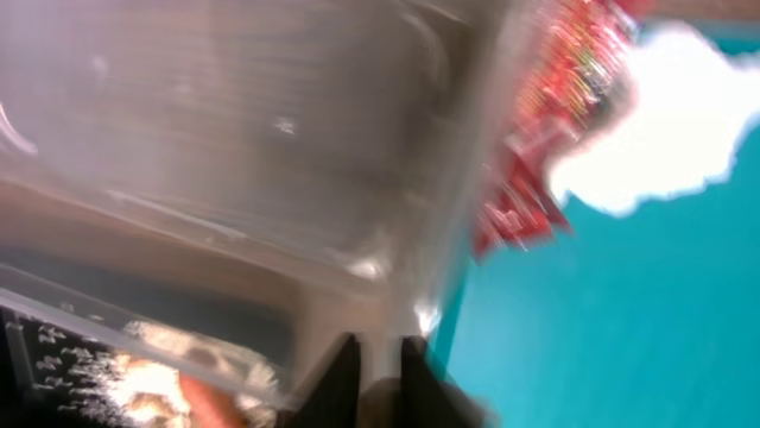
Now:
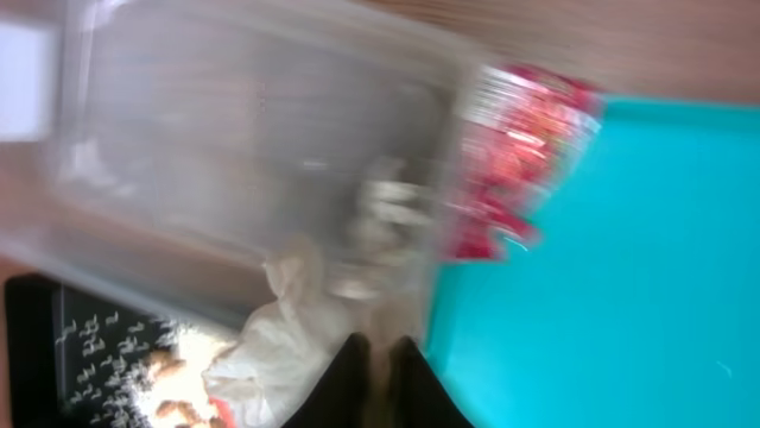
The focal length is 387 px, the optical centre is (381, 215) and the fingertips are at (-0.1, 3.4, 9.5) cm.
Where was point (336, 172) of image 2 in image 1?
[318, 136]
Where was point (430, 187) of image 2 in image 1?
[440, 157]
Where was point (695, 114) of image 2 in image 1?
out of view
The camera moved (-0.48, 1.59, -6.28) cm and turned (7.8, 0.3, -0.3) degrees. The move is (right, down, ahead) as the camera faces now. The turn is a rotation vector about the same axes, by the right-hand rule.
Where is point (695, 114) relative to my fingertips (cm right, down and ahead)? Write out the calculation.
In image 1: out of view, so can't triangulate
Depth: about 23.3 cm
Right of the camera: about 19.2 cm
Down from the camera: about -6.1 cm
From the fingertips = (right, down, depth) - fingertips = (19.2, -6.1, 23.3) - (-0.1, 3.4, 9.5) = (19.3, -9.5, 13.8) cm
Between the fingers? no
